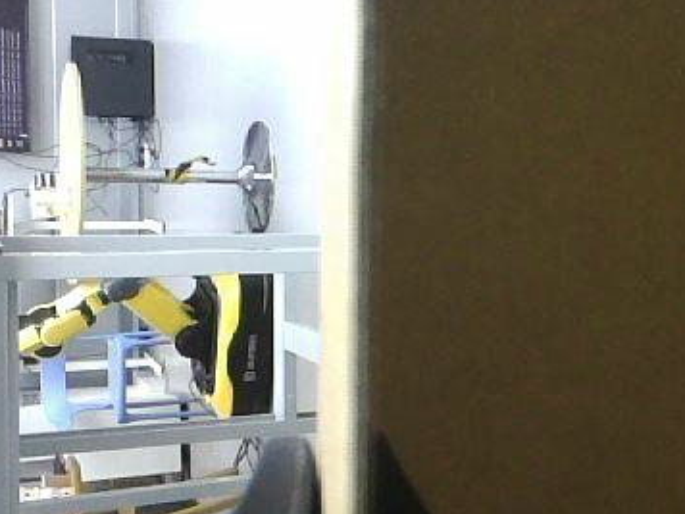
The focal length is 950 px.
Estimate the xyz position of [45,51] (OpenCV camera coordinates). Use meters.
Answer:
(-1.559, -1.082, 4.971)

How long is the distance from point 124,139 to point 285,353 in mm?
2794

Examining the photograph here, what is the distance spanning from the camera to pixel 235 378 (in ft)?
9.64

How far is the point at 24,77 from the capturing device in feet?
16.16

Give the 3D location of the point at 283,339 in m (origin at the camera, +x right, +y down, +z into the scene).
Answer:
(-0.160, 0.226, 2.588)

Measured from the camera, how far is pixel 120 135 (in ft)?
16.51

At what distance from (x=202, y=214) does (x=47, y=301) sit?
87.9 cm

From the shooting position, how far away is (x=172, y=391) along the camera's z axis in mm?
4091

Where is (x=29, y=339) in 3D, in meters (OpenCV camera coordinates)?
(-1.058, 0.281, 3.205)

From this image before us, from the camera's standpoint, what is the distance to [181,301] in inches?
129.26

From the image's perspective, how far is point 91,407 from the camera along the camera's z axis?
4096mm

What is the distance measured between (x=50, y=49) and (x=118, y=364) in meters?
1.97

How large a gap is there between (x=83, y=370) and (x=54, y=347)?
3.422ft

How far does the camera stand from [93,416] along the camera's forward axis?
4.08 metres

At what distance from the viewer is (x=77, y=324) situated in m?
3.13

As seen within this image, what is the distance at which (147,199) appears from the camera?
5.17 meters
